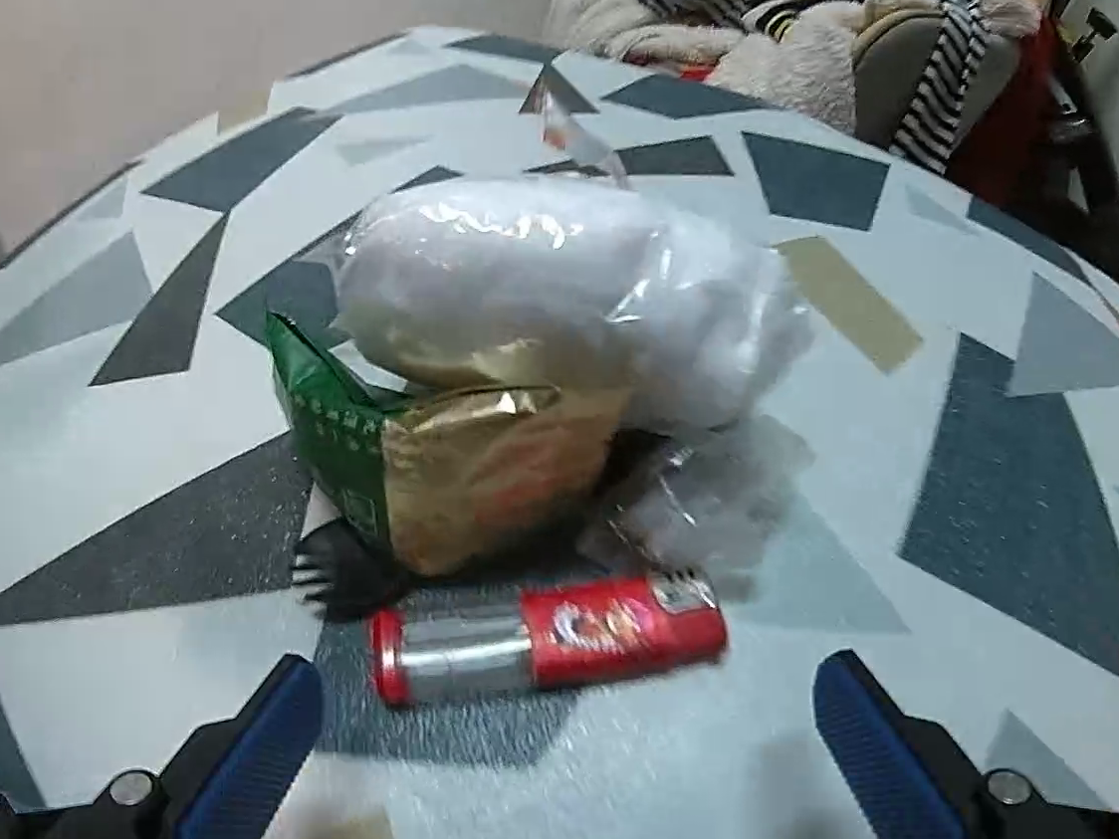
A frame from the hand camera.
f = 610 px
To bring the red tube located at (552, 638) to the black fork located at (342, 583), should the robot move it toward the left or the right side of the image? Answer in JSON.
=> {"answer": "left"}
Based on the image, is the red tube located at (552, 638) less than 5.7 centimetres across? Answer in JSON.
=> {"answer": true}
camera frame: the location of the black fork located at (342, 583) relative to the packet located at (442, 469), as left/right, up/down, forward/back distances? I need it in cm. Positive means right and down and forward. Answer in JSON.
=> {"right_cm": -3.3, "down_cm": 2.9, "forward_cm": 2.3}
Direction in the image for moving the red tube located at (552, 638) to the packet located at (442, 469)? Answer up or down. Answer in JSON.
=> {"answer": "up"}
